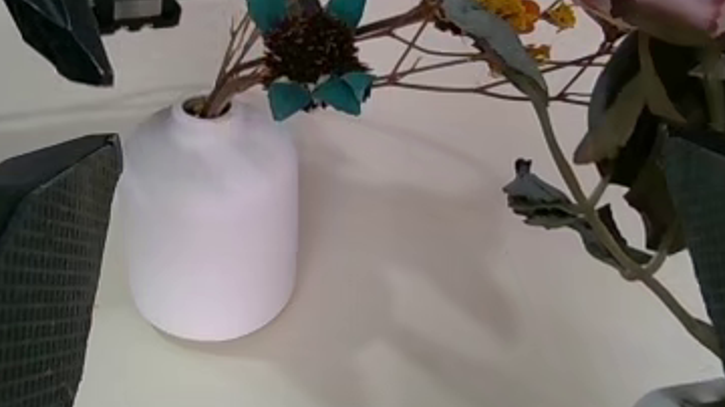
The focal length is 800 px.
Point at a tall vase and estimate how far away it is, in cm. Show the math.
Pixel: (208, 182)
Edges: (125, 222), (297, 222)
Size in pixels = 297 - 125 = 172 px
True size ≈ 7.1 cm
Depth = focal length × true size / size in pixels = 800 × 7.1 / 172 = 33.0 cm
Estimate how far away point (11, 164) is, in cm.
8.5
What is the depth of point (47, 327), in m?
0.077
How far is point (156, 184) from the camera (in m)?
0.313
